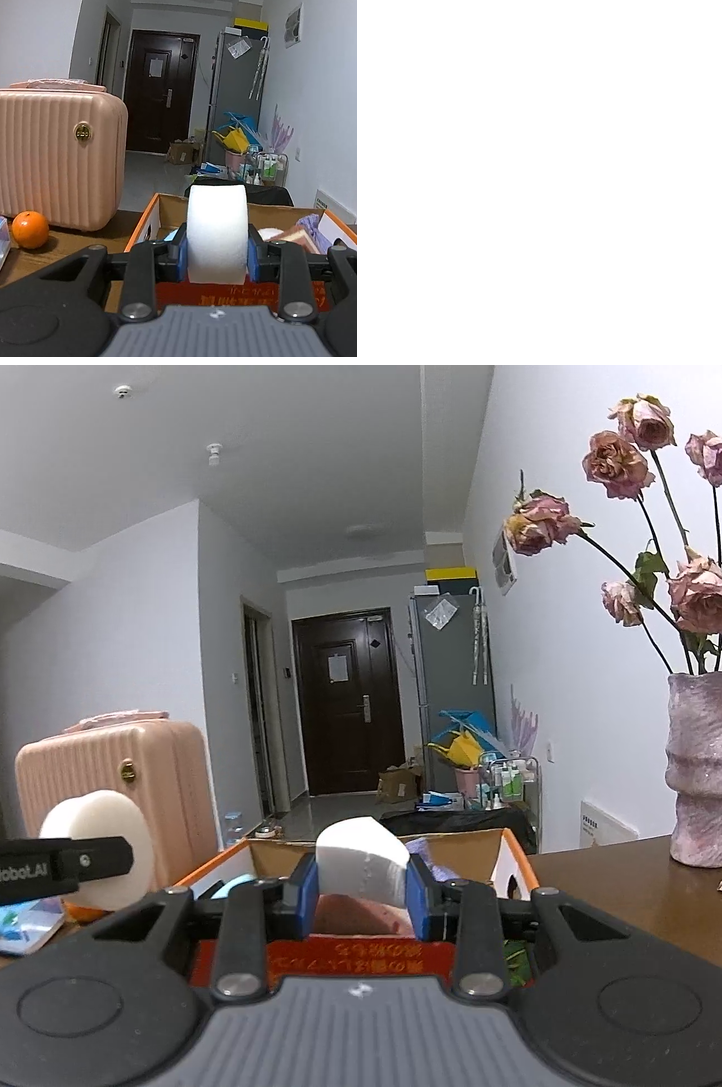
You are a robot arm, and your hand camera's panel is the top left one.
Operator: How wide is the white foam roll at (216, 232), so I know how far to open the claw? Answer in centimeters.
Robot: Best guess: 2.9 cm.
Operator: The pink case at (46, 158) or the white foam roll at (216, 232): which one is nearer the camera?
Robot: Going with the white foam roll.
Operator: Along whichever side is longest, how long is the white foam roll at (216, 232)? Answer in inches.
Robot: I'd put the white foam roll at (216, 232) at 2.0 in.
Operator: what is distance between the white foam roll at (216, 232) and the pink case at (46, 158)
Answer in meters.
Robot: My estimate is 0.373 m.
